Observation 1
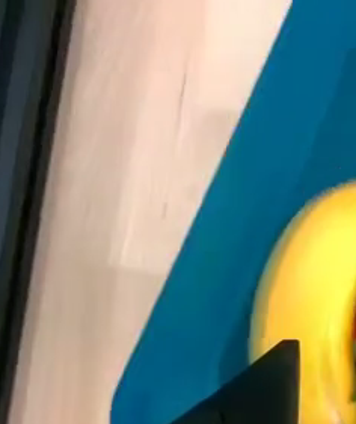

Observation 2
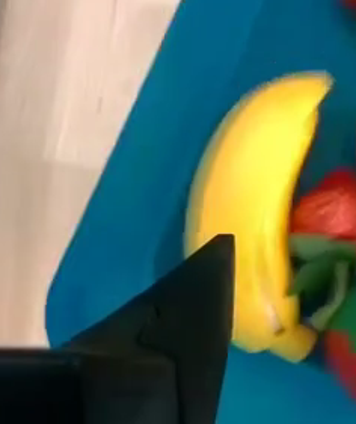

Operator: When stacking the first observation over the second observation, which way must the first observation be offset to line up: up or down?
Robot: up
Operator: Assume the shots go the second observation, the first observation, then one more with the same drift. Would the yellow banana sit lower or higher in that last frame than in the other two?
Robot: lower
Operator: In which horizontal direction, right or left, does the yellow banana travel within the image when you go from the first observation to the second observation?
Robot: left
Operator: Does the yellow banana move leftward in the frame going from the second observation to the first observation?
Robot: no
